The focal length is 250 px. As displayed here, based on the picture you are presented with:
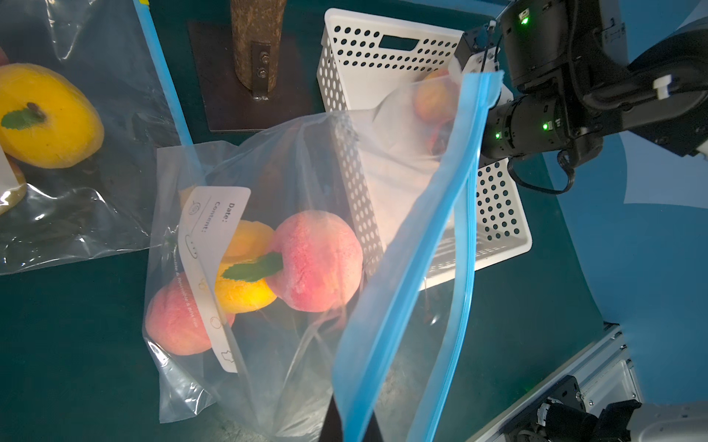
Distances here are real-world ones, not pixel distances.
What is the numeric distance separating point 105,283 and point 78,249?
0.126 ft

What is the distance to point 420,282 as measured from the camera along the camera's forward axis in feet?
0.271

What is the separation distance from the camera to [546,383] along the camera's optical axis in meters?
0.440

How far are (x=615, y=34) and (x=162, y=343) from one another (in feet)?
1.370

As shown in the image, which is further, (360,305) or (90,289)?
(90,289)

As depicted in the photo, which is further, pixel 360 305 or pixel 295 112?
pixel 295 112

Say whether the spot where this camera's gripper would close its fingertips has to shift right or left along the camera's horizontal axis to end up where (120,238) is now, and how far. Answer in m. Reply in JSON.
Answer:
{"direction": "left", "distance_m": 0.232}

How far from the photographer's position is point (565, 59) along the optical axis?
0.195 metres

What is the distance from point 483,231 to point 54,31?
1.845ft

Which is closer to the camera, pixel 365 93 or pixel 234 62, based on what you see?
pixel 234 62

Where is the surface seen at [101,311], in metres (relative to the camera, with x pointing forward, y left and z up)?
(0.239, 0.240, -0.064)

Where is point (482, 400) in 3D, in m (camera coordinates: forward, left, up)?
(0.389, -0.209, -0.238)

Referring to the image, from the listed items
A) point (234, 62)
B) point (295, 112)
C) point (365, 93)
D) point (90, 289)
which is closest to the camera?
point (90, 289)

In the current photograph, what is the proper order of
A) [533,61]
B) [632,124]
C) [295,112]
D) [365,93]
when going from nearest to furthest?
[632,124] < [533,61] < [295,112] < [365,93]

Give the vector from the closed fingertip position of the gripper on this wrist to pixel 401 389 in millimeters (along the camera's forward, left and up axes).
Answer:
(241, -71, -140)

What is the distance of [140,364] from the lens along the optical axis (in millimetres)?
244

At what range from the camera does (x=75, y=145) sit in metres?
0.215

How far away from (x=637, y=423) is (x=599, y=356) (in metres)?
0.233

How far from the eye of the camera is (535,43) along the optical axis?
200 mm

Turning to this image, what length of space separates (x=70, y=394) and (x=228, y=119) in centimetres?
30.0

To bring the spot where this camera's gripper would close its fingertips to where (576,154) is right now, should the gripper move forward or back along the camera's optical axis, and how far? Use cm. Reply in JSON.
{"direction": "forward", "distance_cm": 12.1}

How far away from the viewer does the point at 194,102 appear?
296 mm

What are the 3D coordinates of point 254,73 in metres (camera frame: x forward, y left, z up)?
(0.280, 0.108, 0.176)

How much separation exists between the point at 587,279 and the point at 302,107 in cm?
68.8

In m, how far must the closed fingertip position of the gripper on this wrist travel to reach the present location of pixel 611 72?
0.271

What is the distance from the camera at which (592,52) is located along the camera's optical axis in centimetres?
18.6

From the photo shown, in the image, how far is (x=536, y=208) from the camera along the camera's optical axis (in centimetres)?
51.2
